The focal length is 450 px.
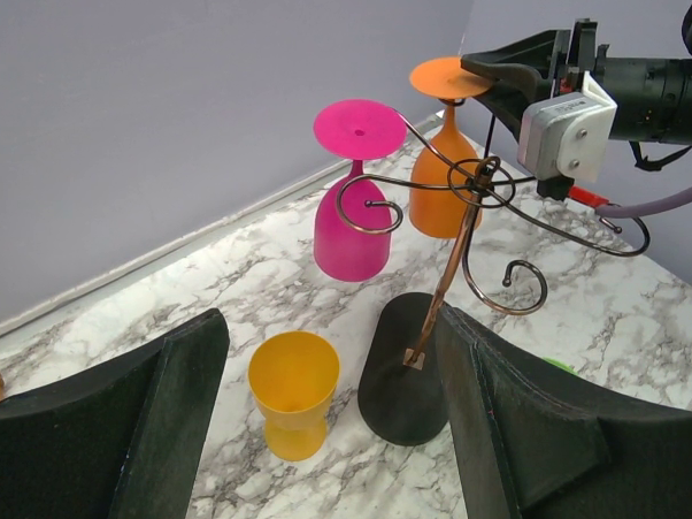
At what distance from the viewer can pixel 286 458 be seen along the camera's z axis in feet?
1.701

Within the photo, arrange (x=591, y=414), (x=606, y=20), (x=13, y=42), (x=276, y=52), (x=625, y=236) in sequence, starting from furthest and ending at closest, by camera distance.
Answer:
(x=625, y=236), (x=606, y=20), (x=276, y=52), (x=13, y=42), (x=591, y=414)

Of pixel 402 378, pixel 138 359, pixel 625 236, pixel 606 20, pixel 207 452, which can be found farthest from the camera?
pixel 625 236

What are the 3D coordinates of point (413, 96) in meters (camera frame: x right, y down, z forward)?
(0.135, -0.328, 0.904)

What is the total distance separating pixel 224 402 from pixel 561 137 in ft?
1.563

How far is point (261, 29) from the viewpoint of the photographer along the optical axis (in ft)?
1.918

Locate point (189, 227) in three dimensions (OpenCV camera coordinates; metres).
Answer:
(-0.250, -0.051, 0.721)

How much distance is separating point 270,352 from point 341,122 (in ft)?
0.745

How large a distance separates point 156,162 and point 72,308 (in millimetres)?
234

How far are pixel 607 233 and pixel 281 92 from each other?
61.7 centimetres

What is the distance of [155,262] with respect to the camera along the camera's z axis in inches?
26.98

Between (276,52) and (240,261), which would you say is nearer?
(276,52)

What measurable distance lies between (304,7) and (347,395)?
51.6 centimetres

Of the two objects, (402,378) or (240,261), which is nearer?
(402,378)

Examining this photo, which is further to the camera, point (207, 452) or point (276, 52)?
point (276, 52)

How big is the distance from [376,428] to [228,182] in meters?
0.433

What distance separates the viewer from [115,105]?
52.1cm

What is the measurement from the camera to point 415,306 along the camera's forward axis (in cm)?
64.6

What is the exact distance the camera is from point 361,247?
436mm

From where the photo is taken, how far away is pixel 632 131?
31.4 centimetres

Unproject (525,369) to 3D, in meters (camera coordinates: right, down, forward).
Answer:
(0.036, 0.022, 0.090)

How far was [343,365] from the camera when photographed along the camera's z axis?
600 millimetres

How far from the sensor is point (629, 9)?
663 mm
